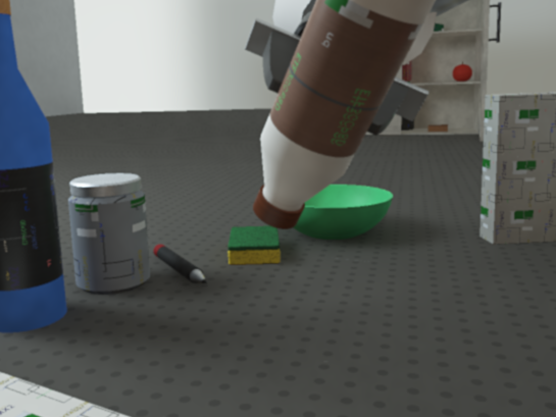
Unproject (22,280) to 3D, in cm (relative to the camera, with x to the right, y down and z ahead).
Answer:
(-23.0, 6.5, 50.5)

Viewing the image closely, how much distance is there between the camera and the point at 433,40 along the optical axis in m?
2.389

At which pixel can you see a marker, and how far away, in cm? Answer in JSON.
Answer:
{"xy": [180, 264], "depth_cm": 65.2}

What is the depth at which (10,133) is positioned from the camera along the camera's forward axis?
478mm

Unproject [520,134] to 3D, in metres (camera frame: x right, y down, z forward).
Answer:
(0.306, -0.094, 0.727)

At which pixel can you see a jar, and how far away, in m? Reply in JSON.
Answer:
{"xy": [109, 232], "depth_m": 0.584}

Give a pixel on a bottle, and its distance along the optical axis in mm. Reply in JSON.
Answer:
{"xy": [10, 185], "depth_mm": 486}

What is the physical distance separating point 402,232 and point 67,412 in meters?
0.551

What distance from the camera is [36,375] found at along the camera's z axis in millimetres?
435

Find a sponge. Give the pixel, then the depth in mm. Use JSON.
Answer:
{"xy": [253, 246], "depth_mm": 686}

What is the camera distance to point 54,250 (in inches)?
20.78

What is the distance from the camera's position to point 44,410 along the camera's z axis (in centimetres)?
38.8

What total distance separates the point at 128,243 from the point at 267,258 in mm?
176

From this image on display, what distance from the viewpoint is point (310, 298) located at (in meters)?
0.583

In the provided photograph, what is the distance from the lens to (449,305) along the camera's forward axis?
0.558 metres

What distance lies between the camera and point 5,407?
0.392 m

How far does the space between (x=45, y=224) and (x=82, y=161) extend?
1286 mm
